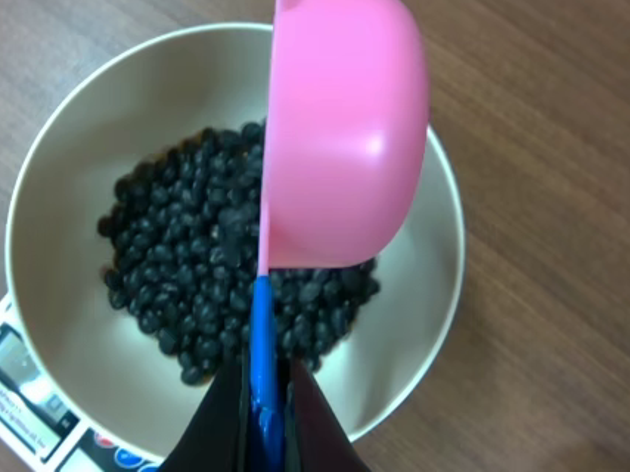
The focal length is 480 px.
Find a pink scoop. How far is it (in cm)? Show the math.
Position in the image: (348, 89)
Edges: (267, 121), (425, 133)
Size in pixels = sqrt((425 - 267)**2 + (133 - 121)**2) = 158 px
Actual size ~ 3.4 cm
Distance = focal length * actual size / size in pixels = 480 * 3.4 / 158 = 10.3 cm
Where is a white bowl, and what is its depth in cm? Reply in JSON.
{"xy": [185, 83], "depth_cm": 22.2}
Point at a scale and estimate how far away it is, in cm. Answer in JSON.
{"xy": [0, 384], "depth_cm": 24.2}
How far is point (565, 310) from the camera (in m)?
0.268
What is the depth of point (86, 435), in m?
0.236
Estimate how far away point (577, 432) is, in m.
0.252
